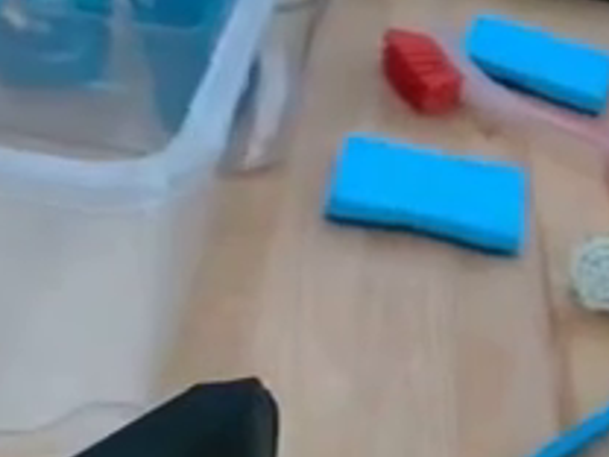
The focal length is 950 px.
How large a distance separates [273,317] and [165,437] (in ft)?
1.17

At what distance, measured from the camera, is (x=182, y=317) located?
43.7cm

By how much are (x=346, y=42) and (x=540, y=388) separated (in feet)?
1.01

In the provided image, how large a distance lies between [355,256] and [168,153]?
0.21m

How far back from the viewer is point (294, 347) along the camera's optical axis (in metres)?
0.43

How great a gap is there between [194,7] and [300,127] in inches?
5.46

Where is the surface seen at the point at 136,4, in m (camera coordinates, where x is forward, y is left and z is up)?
(0.446, 0.075, 0.102)

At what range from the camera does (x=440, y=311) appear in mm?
455

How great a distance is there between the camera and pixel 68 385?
359 mm

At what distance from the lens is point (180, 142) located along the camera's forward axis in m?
0.29

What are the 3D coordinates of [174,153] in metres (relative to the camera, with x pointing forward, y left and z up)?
(0.285, 0.037, 0.022)

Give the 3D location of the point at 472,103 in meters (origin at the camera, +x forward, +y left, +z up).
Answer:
(0.593, -0.107, 0.079)

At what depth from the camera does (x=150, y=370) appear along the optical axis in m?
0.38

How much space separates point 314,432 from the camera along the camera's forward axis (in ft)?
1.30

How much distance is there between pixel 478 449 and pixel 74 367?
0.17 m

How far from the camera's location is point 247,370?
16.46 inches

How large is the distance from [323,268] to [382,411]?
9.1 cm

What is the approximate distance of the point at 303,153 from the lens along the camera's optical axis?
542mm
